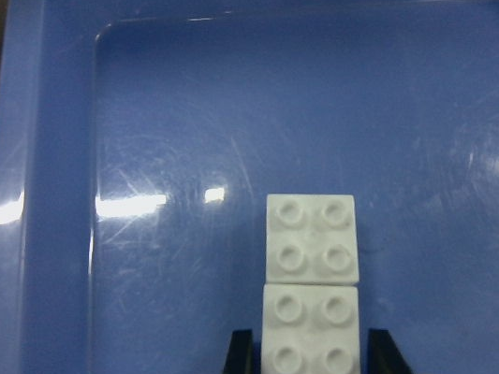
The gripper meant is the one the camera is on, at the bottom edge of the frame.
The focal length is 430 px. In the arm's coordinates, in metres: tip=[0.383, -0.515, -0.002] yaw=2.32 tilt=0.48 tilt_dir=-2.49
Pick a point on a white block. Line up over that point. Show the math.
White block: at (310, 334)
Spot straight below the gripper: (311, 358)
Offset right in the image ≈ -0.003 m
Offset up in the image ≈ 0.007 m
Image right, in the arm's axes = (cos(yaw), sin(yaw)) = (cos(2.32), sin(2.32)) = (-0.681, 0.732)
Image up, in the arm's axes = (-sin(yaw), cos(yaw)) = (-0.732, -0.681)
Move = offset right · image right + offset up · image up = -0.003 · (-0.681, 0.732) + 0.007 · (-0.732, -0.681) = (-0.003, -0.007) m
Target = tip + move = (0.383, -0.515) + (-0.003, -0.007) = (0.380, -0.522) m
Length of the move = √((-0.003)² + (-0.007)²) = 0.008 m
Already lined up (within 0.02 m)? 0.008 < 0.02, so yes
